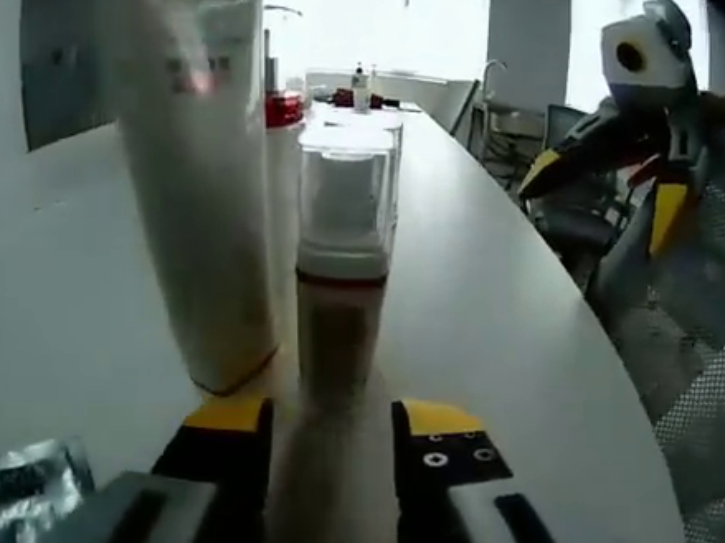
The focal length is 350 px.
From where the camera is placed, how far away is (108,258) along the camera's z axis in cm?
23.5

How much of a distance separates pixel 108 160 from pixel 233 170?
0.616m

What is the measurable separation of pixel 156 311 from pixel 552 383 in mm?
247

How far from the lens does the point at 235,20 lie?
7.2cm

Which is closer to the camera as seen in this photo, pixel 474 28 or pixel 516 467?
pixel 516 467

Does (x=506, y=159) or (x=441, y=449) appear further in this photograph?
(x=506, y=159)

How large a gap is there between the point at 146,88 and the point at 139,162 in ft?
0.063

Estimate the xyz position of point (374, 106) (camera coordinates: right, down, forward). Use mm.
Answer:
(57, -658, 1286)

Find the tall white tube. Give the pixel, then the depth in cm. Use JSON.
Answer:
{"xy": [202, 147], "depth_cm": 7.6}

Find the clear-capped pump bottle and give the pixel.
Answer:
(342, 281)

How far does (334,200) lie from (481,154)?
217.7 centimetres

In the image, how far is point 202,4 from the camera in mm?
60

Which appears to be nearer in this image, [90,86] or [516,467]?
[516,467]

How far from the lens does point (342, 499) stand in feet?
0.387

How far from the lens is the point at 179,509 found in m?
0.050

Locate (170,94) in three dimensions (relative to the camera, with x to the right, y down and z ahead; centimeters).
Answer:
(-4.3, -4.0, 6.3)

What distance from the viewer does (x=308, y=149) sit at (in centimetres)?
9.0

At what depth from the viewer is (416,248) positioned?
298 millimetres

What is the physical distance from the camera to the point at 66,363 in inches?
5.57
